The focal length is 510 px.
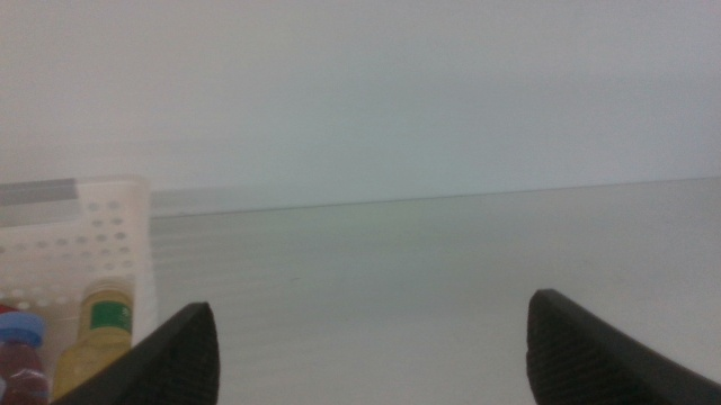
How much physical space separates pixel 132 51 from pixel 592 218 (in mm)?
578

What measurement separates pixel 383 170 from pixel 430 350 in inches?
8.68

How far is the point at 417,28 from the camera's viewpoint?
51.0cm

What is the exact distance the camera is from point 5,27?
1.410ft

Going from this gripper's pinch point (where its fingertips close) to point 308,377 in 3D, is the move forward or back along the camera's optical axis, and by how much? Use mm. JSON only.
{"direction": "forward", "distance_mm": 353}

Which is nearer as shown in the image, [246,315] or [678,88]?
[246,315]

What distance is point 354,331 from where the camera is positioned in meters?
0.519

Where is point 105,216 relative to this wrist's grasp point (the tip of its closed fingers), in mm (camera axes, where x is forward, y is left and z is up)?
(302, 213, 19)

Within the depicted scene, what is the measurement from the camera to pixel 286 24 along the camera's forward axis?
0.480 m

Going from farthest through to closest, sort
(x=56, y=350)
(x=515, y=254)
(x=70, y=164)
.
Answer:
(x=515, y=254) → (x=70, y=164) → (x=56, y=350)

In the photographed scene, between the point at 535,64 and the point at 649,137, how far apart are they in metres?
0.228

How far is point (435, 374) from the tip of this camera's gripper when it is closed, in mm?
394

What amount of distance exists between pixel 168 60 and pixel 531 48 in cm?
37.1

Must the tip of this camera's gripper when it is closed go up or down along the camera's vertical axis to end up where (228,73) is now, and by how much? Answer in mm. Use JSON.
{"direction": "up", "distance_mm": 156}

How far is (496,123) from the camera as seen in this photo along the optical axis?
23.83 inches

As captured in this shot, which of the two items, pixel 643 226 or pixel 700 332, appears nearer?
pixel 700 332

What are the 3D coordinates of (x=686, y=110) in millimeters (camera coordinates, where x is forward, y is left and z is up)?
(659, -420, 118)

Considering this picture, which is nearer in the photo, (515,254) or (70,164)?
(70,164)

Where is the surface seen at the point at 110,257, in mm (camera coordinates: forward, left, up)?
(444, 215, -48)

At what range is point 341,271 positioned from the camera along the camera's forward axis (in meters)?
0.580

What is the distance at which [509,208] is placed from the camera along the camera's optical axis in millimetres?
682

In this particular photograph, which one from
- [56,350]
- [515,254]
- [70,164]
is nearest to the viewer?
[56,350]

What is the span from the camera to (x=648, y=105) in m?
0.638

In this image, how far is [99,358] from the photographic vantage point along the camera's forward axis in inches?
14.47

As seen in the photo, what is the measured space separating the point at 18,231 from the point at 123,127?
148 mm

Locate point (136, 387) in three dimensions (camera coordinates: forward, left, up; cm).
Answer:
(8.1, 3.5, -3.0)

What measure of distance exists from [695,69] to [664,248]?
22.2 cm
